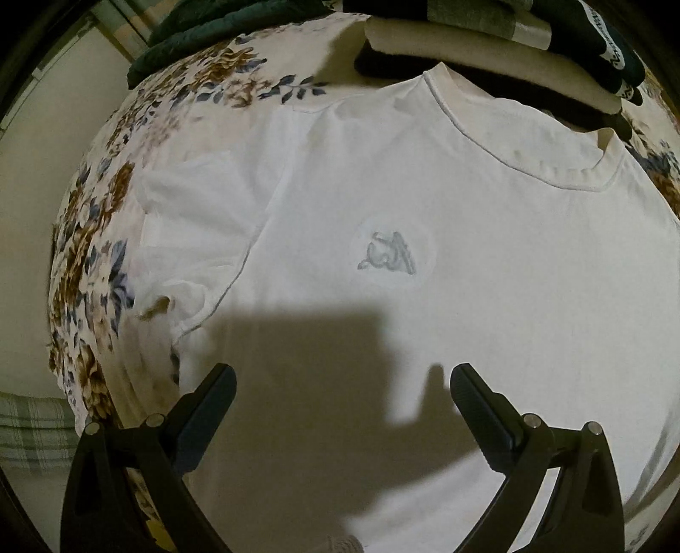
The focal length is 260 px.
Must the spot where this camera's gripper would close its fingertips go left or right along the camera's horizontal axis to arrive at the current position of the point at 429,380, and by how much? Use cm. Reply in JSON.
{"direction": "right", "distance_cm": 4.6}

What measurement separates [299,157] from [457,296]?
0.150m

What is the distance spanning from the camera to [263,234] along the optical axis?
0.551 ft

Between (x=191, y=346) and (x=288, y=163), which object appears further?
(x=288, y=163)

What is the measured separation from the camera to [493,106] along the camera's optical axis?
15.4cm

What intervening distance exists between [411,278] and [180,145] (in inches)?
11.96

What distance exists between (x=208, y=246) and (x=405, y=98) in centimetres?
20.2

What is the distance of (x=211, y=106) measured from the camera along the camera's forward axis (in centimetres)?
24.9

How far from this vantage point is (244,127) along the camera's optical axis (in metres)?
0.215

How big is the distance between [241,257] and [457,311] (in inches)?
5.40

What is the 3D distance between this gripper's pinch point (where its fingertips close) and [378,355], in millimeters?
20

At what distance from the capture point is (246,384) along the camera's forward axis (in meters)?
0.147

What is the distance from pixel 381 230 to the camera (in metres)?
0.149

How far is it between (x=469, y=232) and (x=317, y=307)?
0.323ft

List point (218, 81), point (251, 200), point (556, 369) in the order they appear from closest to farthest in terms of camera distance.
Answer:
point (556, 369)
point (251, 200)
point (218, 81)

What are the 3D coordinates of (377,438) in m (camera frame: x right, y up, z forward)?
(0.020, -0.080, 0.122)

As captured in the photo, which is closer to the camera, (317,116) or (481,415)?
(481,415)

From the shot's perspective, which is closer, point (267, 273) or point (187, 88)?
point (267, 273)

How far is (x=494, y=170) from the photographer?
142mm

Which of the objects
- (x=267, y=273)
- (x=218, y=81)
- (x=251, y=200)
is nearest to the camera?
(x=267, y=273)

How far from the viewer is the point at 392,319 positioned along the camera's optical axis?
0.443ft

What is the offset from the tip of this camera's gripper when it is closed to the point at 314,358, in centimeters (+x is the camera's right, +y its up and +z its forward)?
(-1.4, -0.4, 1.0)

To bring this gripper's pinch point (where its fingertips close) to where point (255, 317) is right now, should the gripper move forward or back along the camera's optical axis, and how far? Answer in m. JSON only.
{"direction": "forward", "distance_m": 0.023}

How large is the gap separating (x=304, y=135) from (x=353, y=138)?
0.043 metres

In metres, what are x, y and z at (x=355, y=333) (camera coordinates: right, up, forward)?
(0.008, -0.024, 0.138)

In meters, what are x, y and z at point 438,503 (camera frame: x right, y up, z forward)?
(0.054, -0.118, 0.100)

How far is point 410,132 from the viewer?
0.164 metres
